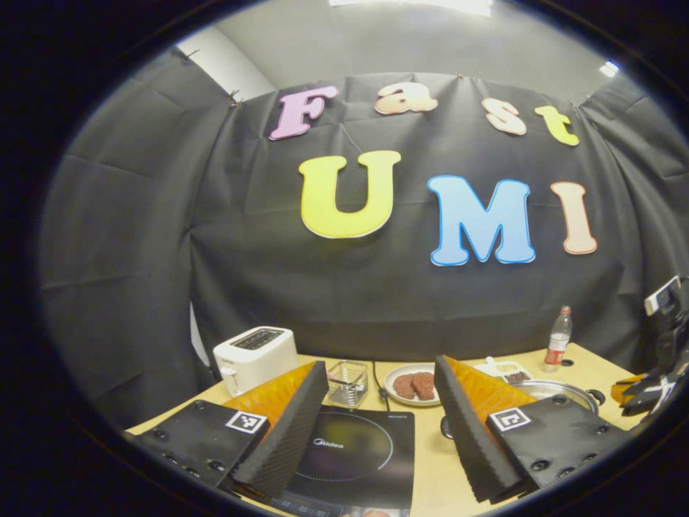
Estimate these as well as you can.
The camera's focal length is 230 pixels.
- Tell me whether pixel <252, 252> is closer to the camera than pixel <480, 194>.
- No
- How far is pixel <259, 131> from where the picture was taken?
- Around 0.899 m
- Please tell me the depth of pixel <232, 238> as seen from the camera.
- Around 0.776 m
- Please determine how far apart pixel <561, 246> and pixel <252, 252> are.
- Around 1.042 m
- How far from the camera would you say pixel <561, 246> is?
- Around 0.494 m
